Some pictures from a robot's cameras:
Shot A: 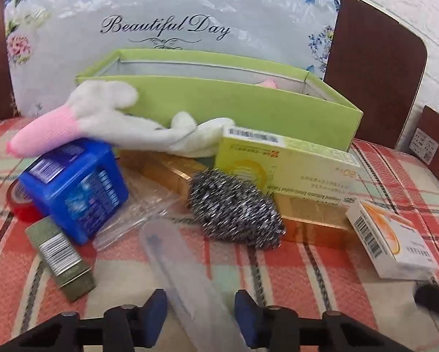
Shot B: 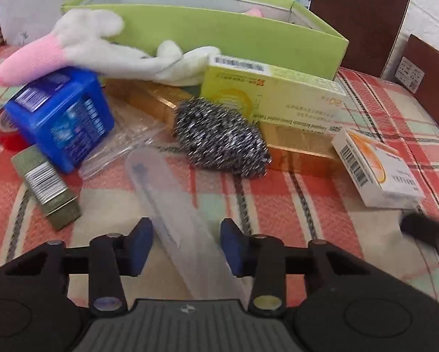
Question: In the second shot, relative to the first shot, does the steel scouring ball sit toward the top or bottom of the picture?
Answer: top

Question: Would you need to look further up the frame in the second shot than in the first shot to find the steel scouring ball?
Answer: yes

